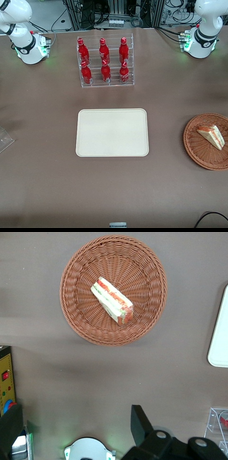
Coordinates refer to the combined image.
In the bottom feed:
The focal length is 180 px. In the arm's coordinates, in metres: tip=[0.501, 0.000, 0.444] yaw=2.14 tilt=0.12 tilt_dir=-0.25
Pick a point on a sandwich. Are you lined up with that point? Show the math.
Sandwich: pixel (112, 301)
Where the gripper would land: (99, 331)
Gap right in the picture ≈ 0.035 m
Gap up in the picture ≈ 0.092 m
Picture right, in the arm's axes = (cos(yaw), sin(yaw)) = (cos(2.14), sin(2.14)) = (-0.539, 0.842)
Picture up, in the arm's axes = (-sin(yaw), cos(yaw)) = (-0.842, -0.539)
Move = gap right * picture right + gap up * picture up = 0.035 * (-0.539, 0.842) + 0.092 * (-0.842, -0.539) = (-0.096, -0.020) m
Target = tip + move = (0.501, 0.000) + (-0.096, -0.020) = (0.405, -0.020) m
Distance to move = sqrt((-0.096)^2 + (-0.020)^2) = 0.098 m
Lined up (within 0.02 m)? 0.098 >= 0.02, so no
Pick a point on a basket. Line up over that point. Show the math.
Basket: pixel (81, 303)
Where the gripper would land: (99, 331)
Gap right in the picture ≈ -0.055 m
Gap up in the picture ≈ 0.085 m
Picture right, in the arm's axes = (cos(yaw), sin(yaw)) = (cos(2.14), sin(2.14)) = (-0.539, 0.842)
Picture up, in the arm's axes = (-sin(yaw), cos(yaw)) = (-0.842, -0.539)
Move = gap right * picture right + gap up * picture up = -0.055 * (-0.539, 0.842) + 0.085 * (-0.842, -0.539) = (-0.042, -0.092) m
Target = tip + move = (0.501, 0.000) + (-0.042, -0.092) = (0.459, -0.092) m
Distance to move = sqrt((-0.042)^2 + (-0.092)^2) = 0.101 m
Lined up before moving (within 0.02 m)? 0.101 >= 0.02, so no
